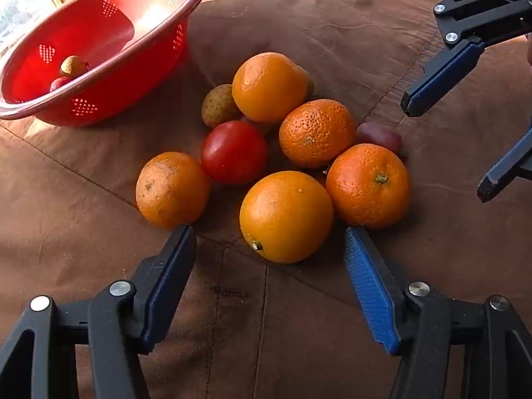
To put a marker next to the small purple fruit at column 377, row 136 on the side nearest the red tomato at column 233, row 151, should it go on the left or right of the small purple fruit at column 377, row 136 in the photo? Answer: left
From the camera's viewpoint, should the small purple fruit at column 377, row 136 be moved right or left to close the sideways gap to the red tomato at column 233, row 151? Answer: left
